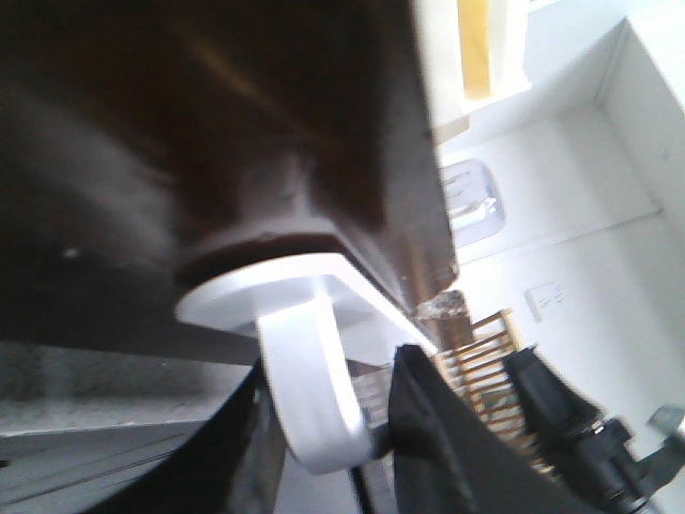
distance from camera to point (x=199, y=129)? No need to be exact. -> That's 0.06m.
How far is point (x=576, y=482) to point (x=231, y=134)? No need to be exact. -> Around 0.44m, point to point.
Checking: how far is point (x=231, y=134) from my camera right now? No need to be exact. -> It's 0.06m away.
